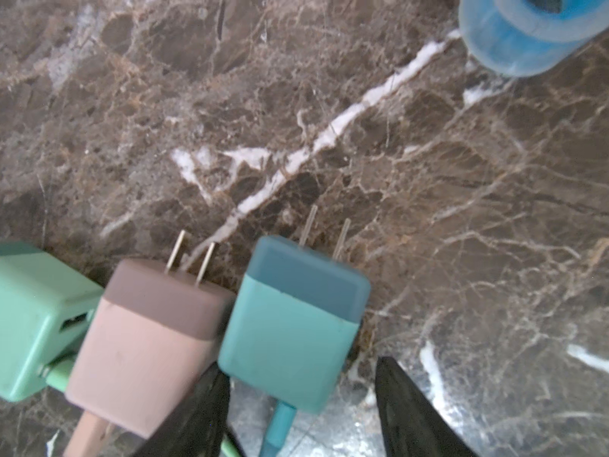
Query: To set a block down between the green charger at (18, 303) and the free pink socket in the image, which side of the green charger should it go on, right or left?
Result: right
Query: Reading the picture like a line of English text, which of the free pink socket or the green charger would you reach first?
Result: the green charger
